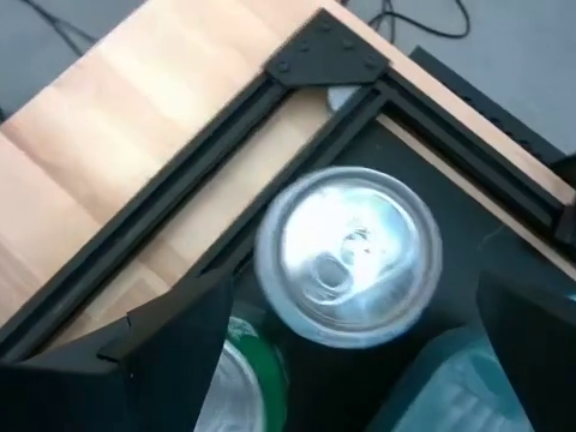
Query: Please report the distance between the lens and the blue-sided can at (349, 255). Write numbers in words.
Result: Thirteen centimetres.
